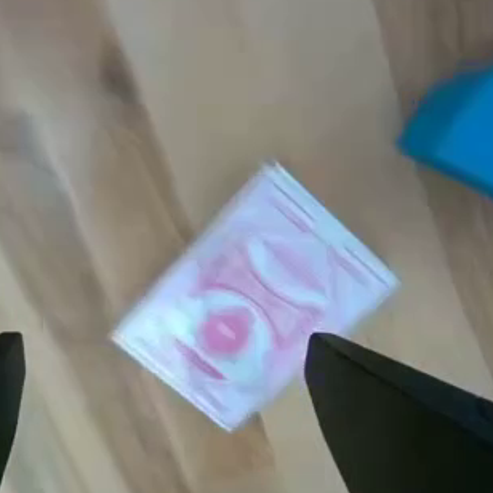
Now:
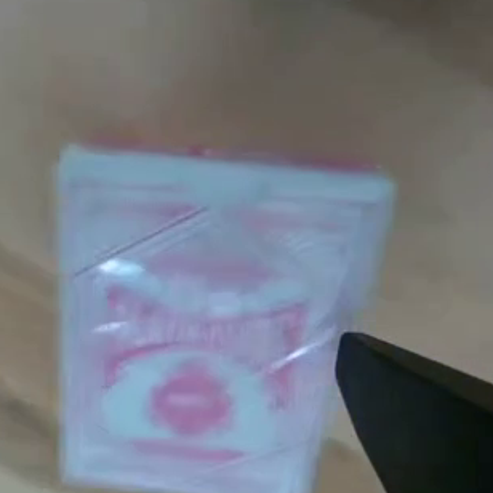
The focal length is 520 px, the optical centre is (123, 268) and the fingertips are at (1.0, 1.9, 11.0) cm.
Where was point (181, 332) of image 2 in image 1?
[254, 290]
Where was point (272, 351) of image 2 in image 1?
[287, 327]
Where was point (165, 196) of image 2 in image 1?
[303, 215]
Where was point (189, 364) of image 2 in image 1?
[241, 310]
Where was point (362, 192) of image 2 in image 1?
[386, 276]
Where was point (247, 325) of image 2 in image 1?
[286, 306]
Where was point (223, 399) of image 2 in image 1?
[243, 340]
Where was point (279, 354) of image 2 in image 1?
[288, 330]
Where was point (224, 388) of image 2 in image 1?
[249, 334]
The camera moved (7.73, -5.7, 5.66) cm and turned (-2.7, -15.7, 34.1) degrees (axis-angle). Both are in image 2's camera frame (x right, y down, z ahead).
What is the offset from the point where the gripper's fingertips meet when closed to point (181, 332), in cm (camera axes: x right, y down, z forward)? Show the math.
Match in image 1: (254, 290)
Lens distortion: small
Without the rotation = (254, 290) rotated by (2.7, 15.7, -34.1) degrees = (393, 137)
Disparity in x = 393 - 181 = 212 px
Pixels from centre = 393 - 123 = 270 px
Depth = (focal length · move right - pixels from centre · move ahead) / disparity = (520 · 7.73 - 270 · 5.66) / 212 = (4019.6 - 1528.2) / 212 = 2491.4 / 212 = 11.8 cm
Right of the camera = (x - centre x) · depth / focal length = (181 - 123) · 11.8 / 520 = 1.3 cm
Down from the camera = (y - centre y) · depth / focal length = (332 - 268) · 11.8 / 520 = 1.5 cm
From the fingertips = (right, down, depth) - fingertips = (1.3, 1.5, 11.8) - (1.0, 1.9, 11.0) = (0.3, -0.4, 0.8) cm
Between the fingers? maybe
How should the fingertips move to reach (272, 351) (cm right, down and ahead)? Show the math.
Match in image 1: (287, 327)
Lens distortion: small
Without the rotation = (287, 327) rotated by (2.7, 15.7, -34.1) degrees = (453, 148)
Disparity in y = 148 - 351 = -203 px
Pixels from centre = 148 - 268 = -120 px
Depth = (focal length · move down - pixels from centre · move ahead) / disparity = (520 · (-5.7) - (-120) · 5.66) / (-203) = (-2964 - (-679.2)) / (-203) = -2284.8 / (-203) = 11.3 cm
Right of the camera = (x - centre x) · depth / focal length = (272 - 123) · 11.3 / 520 = 3.2 cm
Down from the camera = (y - centre y) · depth / focal length = (351 - 268) · 11.3 / 520 = 1.8 cm
From the fingertips = (right, down, depth) - fingertips = (3.2, 1.8, 11.3) - (1.0, 1.9, 11.0) = (2.2, -0.1, 0.3) cm
Between the fingers? maybe
